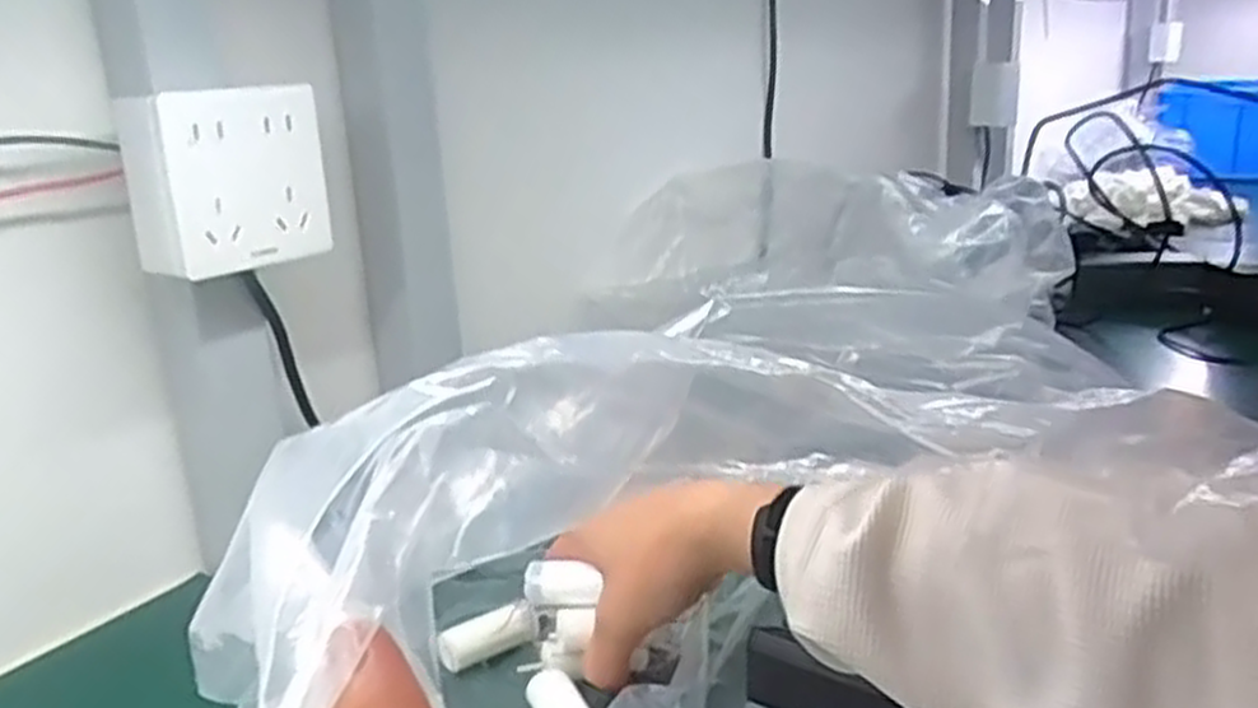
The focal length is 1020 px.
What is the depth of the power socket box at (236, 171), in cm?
51.3
